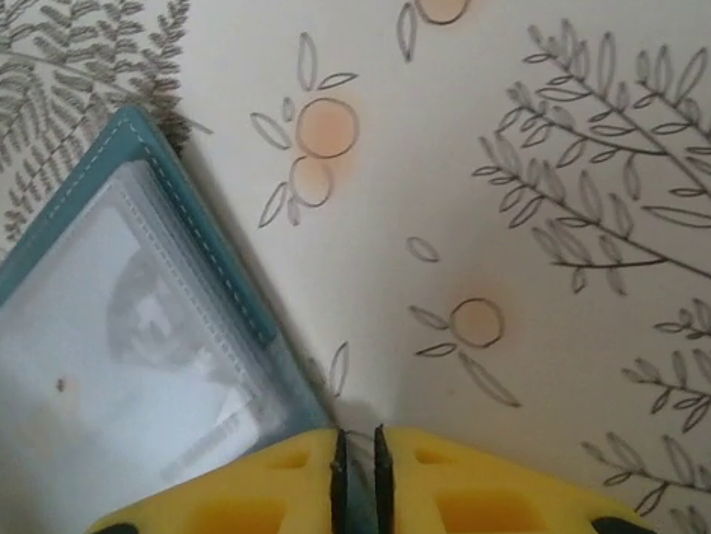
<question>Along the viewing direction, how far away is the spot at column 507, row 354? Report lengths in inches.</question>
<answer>Approximately 3.6in.</answer>
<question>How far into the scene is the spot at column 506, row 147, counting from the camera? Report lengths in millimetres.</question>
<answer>89mm from the camera.</answer>
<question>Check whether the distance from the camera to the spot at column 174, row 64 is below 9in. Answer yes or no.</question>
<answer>Yes.</answer>
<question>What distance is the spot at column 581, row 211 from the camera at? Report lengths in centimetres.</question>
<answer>About 8.5cm from the camera.</answer>
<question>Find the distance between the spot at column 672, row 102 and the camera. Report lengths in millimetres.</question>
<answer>The spot at column 672, row 102 sits about 78mm away.</answer>
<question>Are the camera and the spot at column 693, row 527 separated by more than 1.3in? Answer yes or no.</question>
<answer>Yes.</answer>
